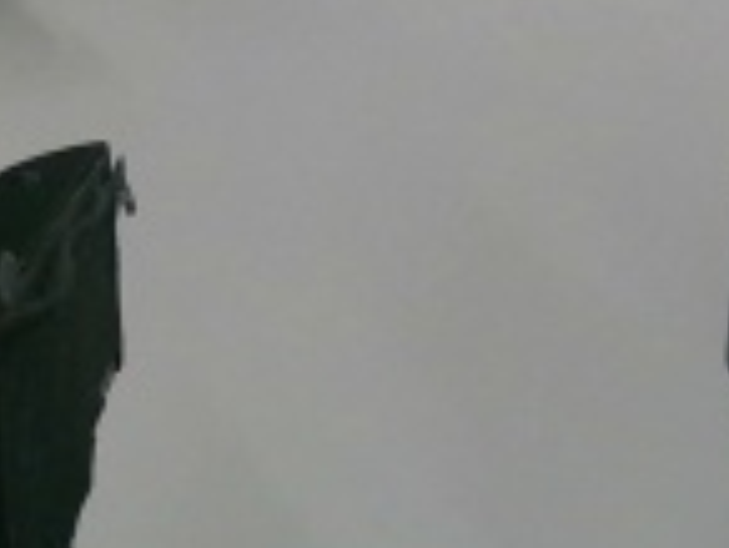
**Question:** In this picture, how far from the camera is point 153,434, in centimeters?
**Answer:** Point 153,434 sits about 25.9 centimeters away.

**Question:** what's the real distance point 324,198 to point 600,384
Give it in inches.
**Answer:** I get 3.4 inches.

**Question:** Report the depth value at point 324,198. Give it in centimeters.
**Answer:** The depth is 28.9 centimeters.

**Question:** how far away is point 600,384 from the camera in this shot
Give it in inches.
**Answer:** Close to 10.0 inches.

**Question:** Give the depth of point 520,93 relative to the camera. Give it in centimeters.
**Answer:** Point 520,93 sits about 30.1 centimeters away.

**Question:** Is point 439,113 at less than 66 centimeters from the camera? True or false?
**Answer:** True.

